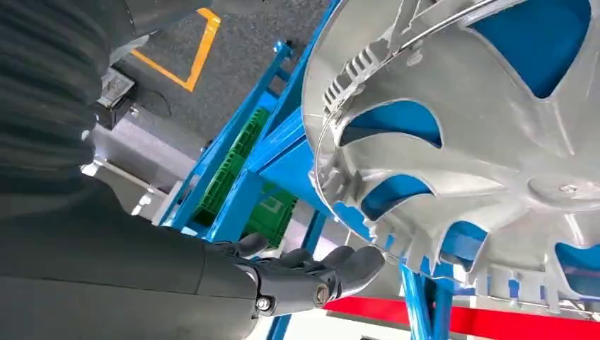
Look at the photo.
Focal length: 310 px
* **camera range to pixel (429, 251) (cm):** 30.6
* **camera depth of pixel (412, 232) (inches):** 12.0
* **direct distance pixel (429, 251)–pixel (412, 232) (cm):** 2.6
